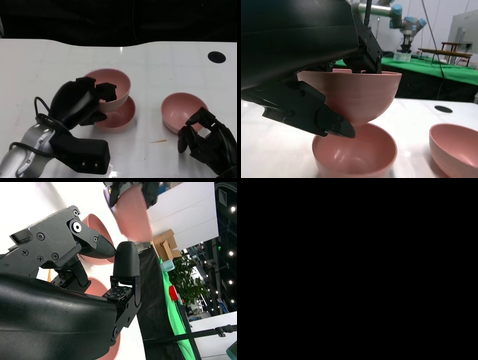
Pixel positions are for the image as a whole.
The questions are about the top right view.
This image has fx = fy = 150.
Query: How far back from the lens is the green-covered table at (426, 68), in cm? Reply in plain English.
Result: The distance from the camera to the green-covered table at (426, 68) is 85.1cm.
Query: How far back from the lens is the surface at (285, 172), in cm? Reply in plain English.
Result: The distance from the camera to the surface at (285, 172) is 22.2cm.
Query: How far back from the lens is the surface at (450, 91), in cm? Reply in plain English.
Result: The distance from the camera to the surface at (450, 91) is 89.0cm.
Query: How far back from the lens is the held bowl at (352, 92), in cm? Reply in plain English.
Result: The distance from the camera to the held bowl at (352, 92) is 11.5cm.
